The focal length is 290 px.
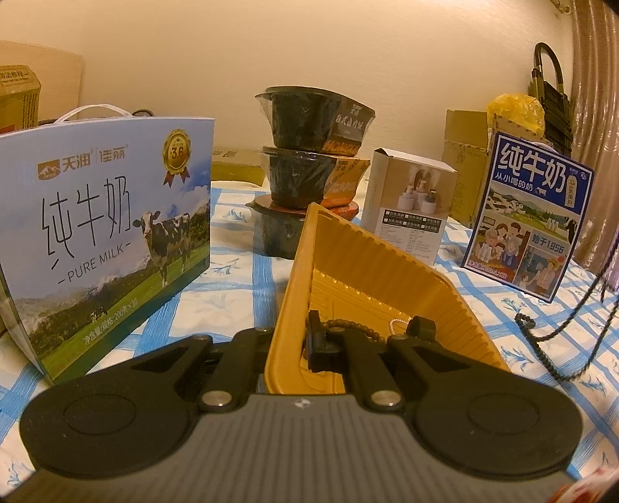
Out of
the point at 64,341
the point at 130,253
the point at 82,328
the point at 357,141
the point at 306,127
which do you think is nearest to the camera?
the point at 64,341

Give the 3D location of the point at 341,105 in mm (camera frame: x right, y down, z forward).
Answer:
(54, -192, 362)

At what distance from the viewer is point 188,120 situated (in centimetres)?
27.0

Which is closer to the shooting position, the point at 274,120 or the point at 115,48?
the point at 274,120

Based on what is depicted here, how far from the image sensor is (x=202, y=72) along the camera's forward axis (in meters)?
0.99

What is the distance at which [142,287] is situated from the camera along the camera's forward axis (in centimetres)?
25.5

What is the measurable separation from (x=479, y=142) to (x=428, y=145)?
49.1cm

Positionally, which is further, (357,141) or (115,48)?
(115,48)

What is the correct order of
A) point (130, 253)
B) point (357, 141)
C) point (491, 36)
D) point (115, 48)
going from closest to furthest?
point (130, 253)
point (357, 141)
point (115, 48)
point (491, 36)

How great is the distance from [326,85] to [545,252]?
3.440ft

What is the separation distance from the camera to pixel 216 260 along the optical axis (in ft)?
1.34

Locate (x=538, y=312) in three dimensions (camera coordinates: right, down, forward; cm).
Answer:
(42.4, 12.1, 37.6)

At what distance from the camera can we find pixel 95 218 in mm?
182

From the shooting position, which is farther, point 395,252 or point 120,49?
point 120,49

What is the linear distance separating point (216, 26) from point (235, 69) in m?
0.23

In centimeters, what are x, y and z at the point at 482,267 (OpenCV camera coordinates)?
(36.1, 4.6, 49.5)

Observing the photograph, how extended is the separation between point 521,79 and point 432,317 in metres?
1.80

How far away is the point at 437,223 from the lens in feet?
1.55

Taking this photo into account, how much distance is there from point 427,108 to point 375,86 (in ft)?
0.94

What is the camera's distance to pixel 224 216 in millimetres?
583

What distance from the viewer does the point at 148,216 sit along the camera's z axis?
247 millimetres

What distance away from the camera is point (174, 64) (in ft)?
3.13

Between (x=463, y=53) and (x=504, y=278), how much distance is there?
4.258 feet
